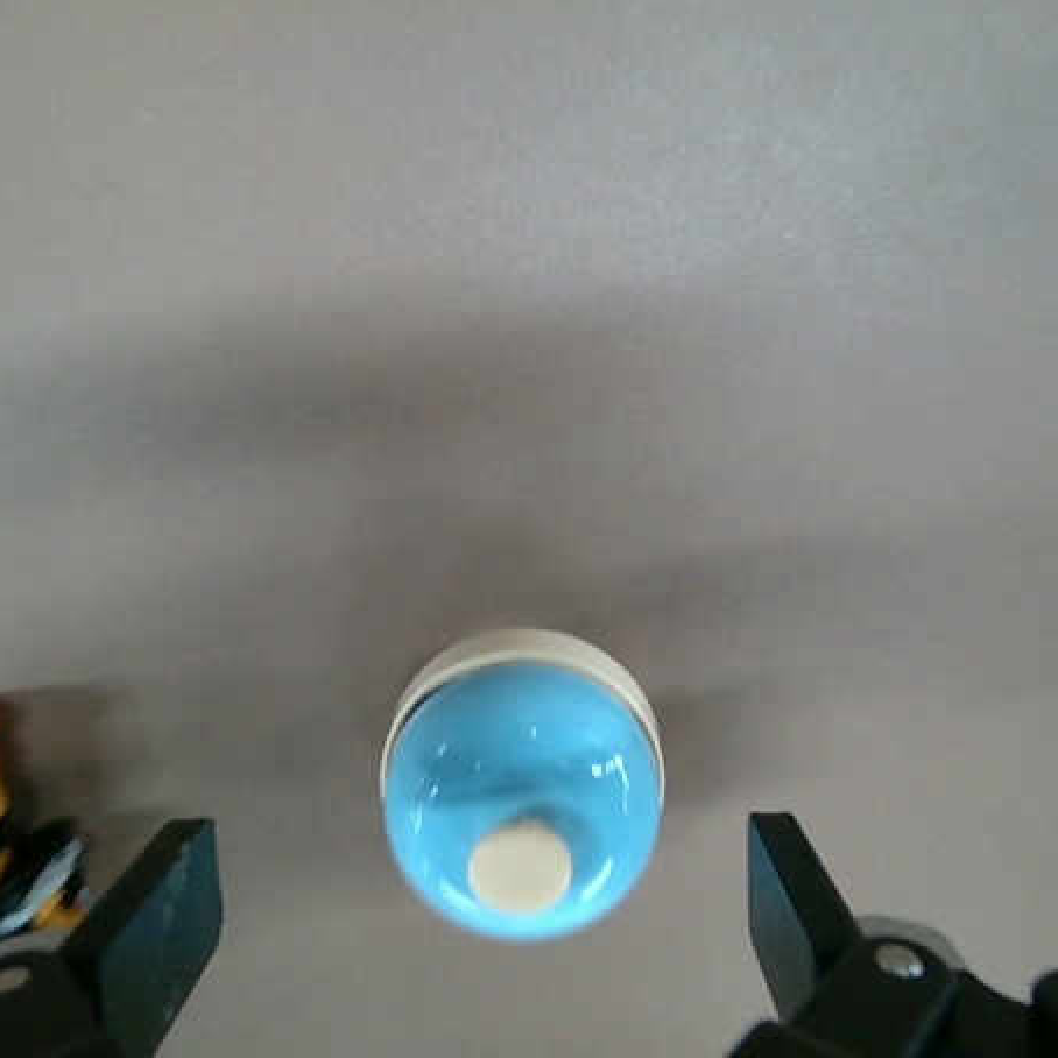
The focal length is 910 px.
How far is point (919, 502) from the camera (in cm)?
19.6
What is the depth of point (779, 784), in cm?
21.3
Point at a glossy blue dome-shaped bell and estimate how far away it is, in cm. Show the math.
Position in the image: (523, 772)
Edge pixels: (523, 630), (523, 940)
Size in pixels = 940 - 630 = 310 px
True size ≈ 6.4 cm
Distance = focal length × true size / size in pixels = 910 × 6.4 / 310 = 18.8 cm
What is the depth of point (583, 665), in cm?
19.5
